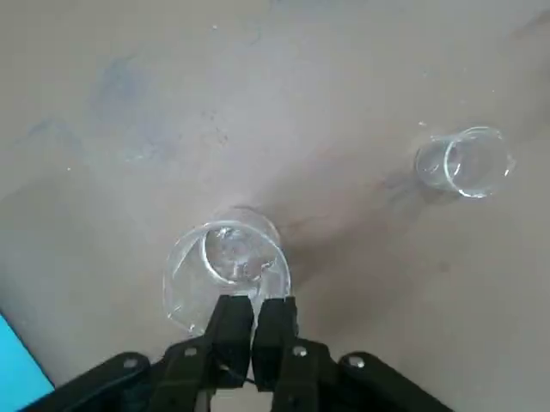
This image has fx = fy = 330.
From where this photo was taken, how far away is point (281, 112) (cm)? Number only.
28.3
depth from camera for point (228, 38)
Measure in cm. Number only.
27.5
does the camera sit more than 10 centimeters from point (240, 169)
yes
